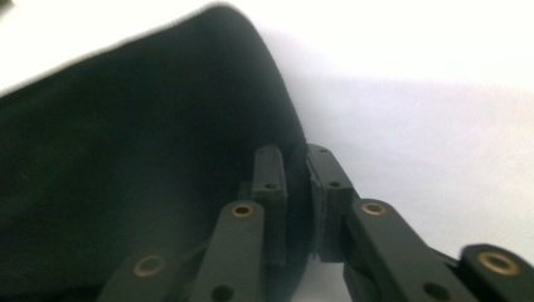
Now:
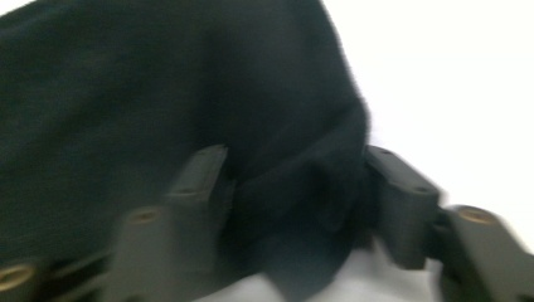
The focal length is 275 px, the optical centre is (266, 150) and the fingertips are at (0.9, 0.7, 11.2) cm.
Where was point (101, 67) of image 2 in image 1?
[96, 128]
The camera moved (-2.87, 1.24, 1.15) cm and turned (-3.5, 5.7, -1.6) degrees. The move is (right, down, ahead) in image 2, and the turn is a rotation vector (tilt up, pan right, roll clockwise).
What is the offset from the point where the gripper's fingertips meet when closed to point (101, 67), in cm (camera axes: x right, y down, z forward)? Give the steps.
Match in image 1: (96, 128)
Lens distortion: small
Without the rotation = (96, 128) rotated by (3.5, -5.7, 1.6) degrees = (55, 103)
Disparity in x = 55 − 101 = -46 px
Pixels from centre = 55 − 266 = -211 px
Depth = (focal length × move right − pixels from centre × move ahead) ÷ disparity = (275 × (-2.87) − (-211) × 1.15) ÷ (-46) = (-789.25 − (-242.65)) ÷ (-46) = -546.6 ÷ (-46) = 11.9 cm
Right of the camera = (x − centre x) × depth ÷ focal length = (101 − 266) × 11.9 ÷ 275 = -7.1 cm
Down from the camera = (y − centre y) × depth ÷ focal length = (67 − 150) × 11.9 ÷ 275 = -3.6 cm
Offset = (right, down, depth) − fingertips = (-7.1, -3.6, 11.9) − (0.9, 0.7, 11.2) = (-8.0, -4.3, 0.7) cm
Between the fingers? no
